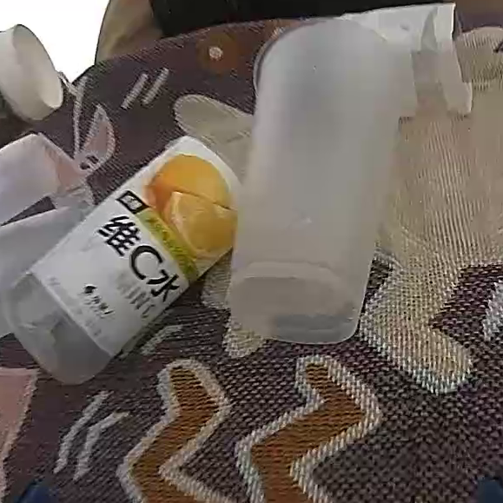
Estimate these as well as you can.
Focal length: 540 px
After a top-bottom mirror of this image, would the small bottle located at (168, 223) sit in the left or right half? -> left
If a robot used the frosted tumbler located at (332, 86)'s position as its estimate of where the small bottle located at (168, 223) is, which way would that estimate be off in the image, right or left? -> right
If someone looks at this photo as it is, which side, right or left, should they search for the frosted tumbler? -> right
